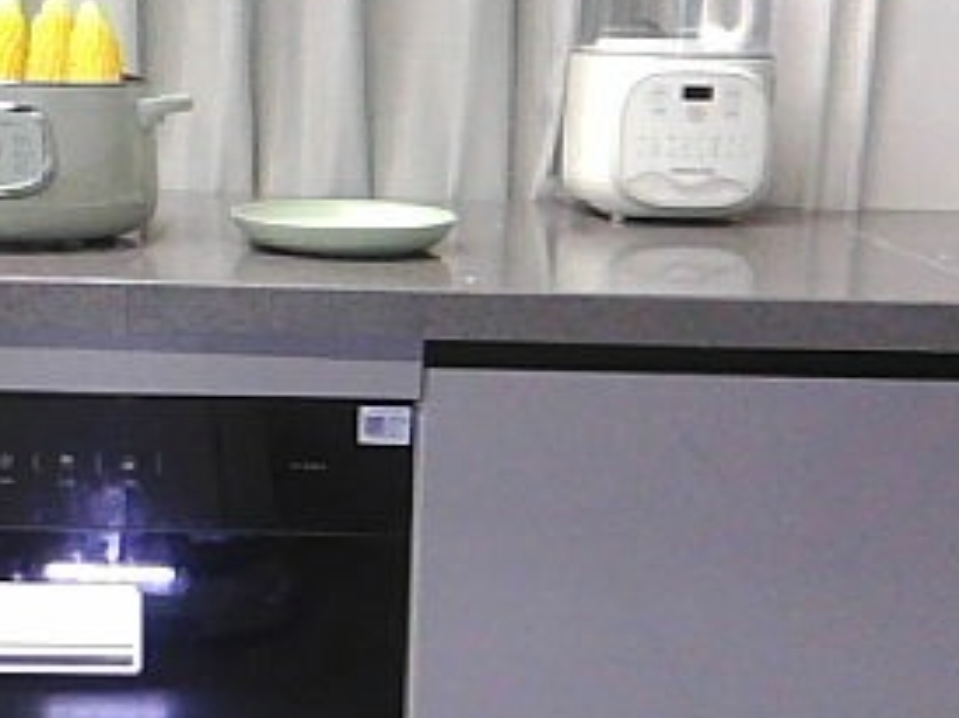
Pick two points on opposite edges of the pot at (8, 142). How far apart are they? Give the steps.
Physical span: about 12.4 cm
Endpoints: (4, 238), (11, 81)
Apparent span = sqrt((11 - 4)^2 + (238 - 81)^2) = 157 px
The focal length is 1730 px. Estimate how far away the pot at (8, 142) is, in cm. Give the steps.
Depth = focal length * physical span / apparent span = 1730 * 12.4 / 157 = 136.6 cm
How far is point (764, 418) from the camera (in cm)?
134.7
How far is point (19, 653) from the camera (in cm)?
137.9
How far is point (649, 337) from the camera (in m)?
1.319
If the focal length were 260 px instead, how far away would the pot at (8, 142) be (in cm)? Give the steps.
Depth = focal length * physical span / apparent span = 260 * 12.4 / 157 = 20.5 cm
